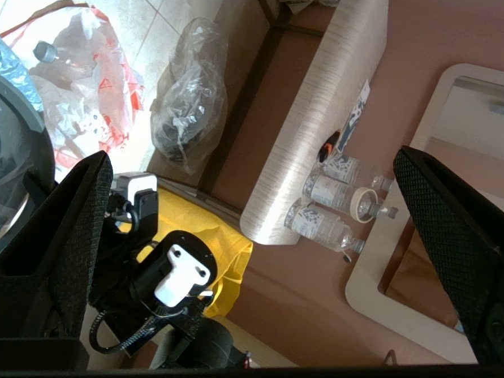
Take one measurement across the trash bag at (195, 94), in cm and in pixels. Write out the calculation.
True span ≈ 36.1 cm
Edges: (170, 162), (219, 33)
Span in pixels = √((219 − 170)² + (162 − 33)²) = 138 px
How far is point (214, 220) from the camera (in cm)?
83.9
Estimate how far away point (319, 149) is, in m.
0.870
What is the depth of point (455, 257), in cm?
9.8
